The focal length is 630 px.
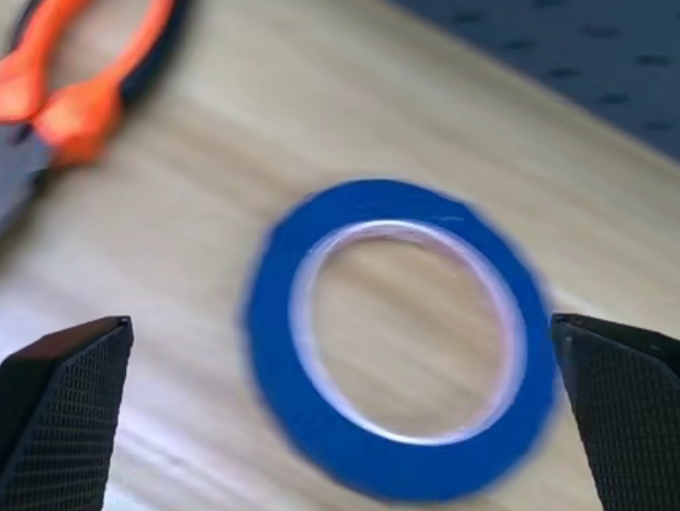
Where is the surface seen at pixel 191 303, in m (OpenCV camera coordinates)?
(-0.048, 0.016, 0.199)

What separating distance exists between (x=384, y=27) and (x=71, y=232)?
0.540 feet

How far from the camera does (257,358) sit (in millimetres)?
198

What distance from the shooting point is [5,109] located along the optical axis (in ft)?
0.620

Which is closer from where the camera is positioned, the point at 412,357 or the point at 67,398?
the point at 67,398

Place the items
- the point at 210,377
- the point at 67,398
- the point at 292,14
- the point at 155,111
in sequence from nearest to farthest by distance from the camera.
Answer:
the point at 67,398 → the point at 210,377 → the point at 155,111 → the point at 292,14

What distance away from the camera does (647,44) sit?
0.847 feet

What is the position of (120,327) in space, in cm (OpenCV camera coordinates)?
(-3.5, 1.1, 9.5)

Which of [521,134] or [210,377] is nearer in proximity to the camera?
[210,377]

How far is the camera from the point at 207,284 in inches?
8.01

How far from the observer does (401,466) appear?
197 millimetres

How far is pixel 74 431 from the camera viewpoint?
0.241ft

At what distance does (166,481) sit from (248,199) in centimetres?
10.0

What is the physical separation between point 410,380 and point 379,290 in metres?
0.034

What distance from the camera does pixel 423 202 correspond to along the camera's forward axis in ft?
0.794

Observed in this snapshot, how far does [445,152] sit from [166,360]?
0.143m

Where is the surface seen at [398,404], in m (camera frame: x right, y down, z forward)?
(0.019, 0.050, 0.208)

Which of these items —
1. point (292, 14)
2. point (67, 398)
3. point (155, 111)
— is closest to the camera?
point (67, 398)

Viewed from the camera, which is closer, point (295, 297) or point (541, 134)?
point (295, 297)

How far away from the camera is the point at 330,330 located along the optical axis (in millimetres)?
211

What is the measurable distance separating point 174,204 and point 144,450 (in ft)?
0.271

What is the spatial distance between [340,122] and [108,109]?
0.296ft

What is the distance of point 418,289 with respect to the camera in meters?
0.230
